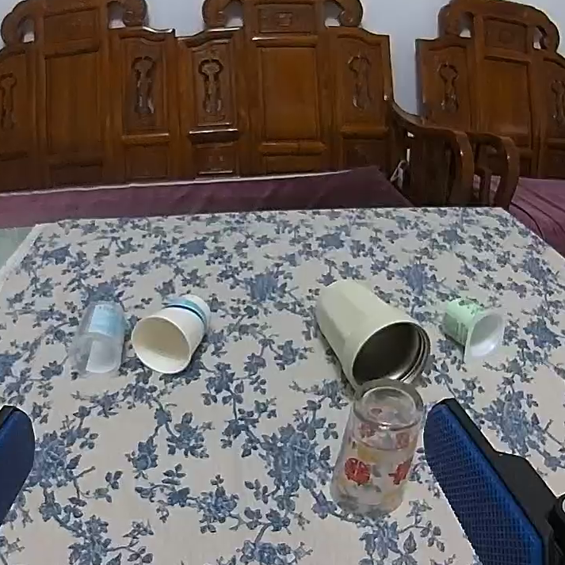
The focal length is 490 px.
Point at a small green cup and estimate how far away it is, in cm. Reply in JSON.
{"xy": [474, 326], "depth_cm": 50.4}
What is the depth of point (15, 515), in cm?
35.5
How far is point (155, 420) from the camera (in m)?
0.465
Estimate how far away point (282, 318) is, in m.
0.619
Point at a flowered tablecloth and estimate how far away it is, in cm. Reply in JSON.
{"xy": [232, 564], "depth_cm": 32.2}
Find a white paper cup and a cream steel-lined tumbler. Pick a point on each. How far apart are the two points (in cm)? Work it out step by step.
White paper cup: at (170, 334), depth ≈ 51.6 cm
Cream steel-lined tumbler: at (371, 330), depth ≈ 44.5 cm
Offset in the image plane ≈ 19.7 cm
Depth offset = 51.6 - 44.5 = 7.1 cm
Total distance = sqrt(offset in the image plane^2 + depth offset^2) = sqrt(19.7^2 + 7.1^2) = 20.9 cm
